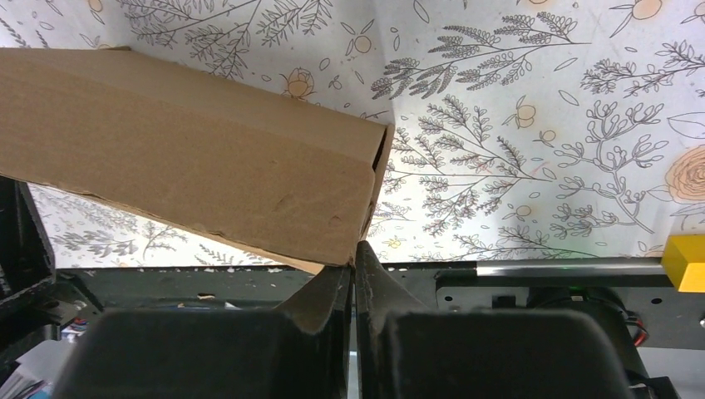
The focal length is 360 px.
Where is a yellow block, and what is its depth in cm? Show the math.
Location: (683, 253)
Edges: (682, 235), (682, 291)
Size in the image = 291 - 235 = 56 px
Real size ≈ 3.4 cm
Distance from the camera = focal length · real size / size in the image = 360 · 3.4 / 56 = 21.9 cm
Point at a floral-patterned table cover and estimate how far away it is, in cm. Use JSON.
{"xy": [539, 93], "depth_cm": 19.5}
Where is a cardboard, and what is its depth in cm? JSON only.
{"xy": [231, 161], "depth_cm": 14.1}
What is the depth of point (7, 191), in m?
0.167
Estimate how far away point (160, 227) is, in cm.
33.1
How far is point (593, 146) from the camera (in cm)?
20.5
